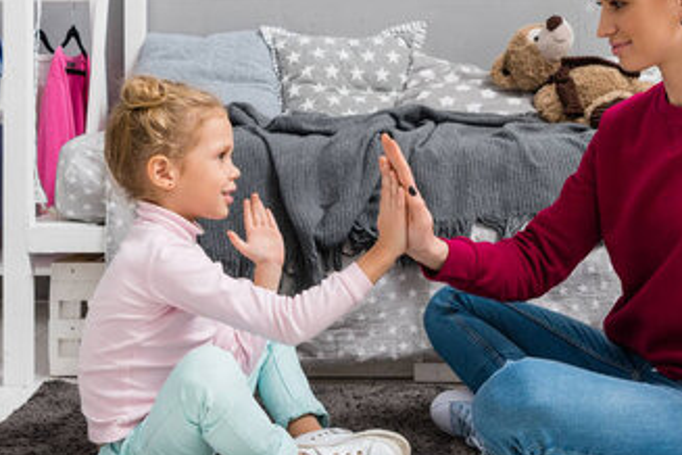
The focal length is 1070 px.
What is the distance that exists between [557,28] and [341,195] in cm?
83

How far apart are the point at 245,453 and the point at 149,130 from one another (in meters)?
0.46

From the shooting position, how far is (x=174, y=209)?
157cm

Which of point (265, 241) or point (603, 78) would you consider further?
point (603, 78)

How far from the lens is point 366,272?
1425 mm

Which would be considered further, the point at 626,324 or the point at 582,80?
the point at 582,80

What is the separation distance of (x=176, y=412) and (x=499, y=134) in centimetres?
105

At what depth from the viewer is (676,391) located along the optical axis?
4.49 ft

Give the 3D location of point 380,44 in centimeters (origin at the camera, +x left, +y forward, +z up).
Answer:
(-11, 289, 50)

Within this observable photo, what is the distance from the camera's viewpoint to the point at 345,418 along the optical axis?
6.30 feet

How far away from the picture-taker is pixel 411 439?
1802 millimetres

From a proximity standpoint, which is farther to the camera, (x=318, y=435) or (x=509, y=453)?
(x=318, y=435)

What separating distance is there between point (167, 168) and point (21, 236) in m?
0.82

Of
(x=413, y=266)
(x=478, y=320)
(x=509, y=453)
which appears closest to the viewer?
(x=509, y=453)

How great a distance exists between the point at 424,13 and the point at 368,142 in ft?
3.42

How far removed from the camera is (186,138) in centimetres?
154

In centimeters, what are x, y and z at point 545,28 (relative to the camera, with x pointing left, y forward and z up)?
(-50, 258, 49)

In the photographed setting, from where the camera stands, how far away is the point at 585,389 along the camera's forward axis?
1317 mm

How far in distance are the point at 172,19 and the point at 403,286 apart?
1.39m

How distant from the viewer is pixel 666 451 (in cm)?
133

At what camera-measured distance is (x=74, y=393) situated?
215 centimetres

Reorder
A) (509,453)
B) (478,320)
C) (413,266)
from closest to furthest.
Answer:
(509,453), (478,320), (413,266)

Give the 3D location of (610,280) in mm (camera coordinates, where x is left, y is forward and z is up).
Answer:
(-527, 2071, -105)
